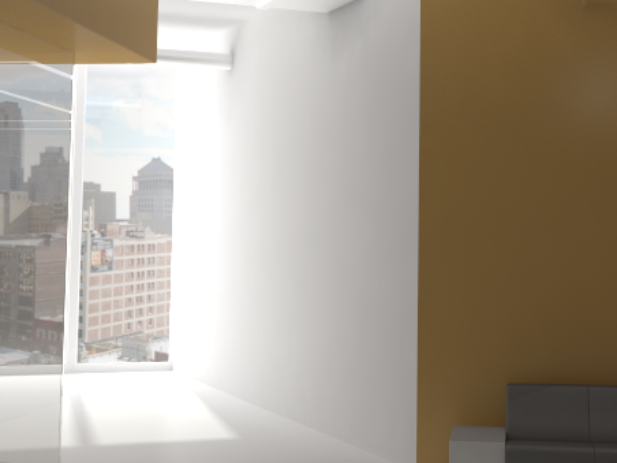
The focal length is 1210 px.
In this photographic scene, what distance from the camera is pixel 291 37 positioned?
1295 centimetres

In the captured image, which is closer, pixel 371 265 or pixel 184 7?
pixel 371 265

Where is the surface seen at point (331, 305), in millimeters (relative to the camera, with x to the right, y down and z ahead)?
(220, 700, 11711)

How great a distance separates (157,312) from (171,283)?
0.44m

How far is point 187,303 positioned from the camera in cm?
1674

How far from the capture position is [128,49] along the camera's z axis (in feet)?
30.6

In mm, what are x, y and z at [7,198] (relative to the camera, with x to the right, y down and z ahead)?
(-2057, -231, 8397)

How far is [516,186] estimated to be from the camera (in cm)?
977

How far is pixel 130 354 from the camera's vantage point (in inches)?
679

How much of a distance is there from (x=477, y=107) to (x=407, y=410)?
100 inches

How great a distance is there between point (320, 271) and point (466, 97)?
9.41 ft

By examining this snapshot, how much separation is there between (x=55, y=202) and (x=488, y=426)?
3.74 m

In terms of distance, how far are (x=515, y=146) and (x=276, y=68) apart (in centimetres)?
431

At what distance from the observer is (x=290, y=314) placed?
12.8 meters

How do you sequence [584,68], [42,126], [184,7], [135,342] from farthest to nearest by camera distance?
[135,342], [184,7], [584,68], [42,126]

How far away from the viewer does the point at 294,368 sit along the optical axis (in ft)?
41.5

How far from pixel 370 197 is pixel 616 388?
2.82m

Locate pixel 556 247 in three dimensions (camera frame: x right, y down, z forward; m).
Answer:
(2.00, 0.13, 9.72)

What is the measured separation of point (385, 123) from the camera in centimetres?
1056

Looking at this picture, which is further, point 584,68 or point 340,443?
point 340,443

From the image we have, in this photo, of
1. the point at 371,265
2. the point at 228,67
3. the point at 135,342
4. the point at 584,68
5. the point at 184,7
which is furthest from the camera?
the point at 135,342

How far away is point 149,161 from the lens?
17.4 meters
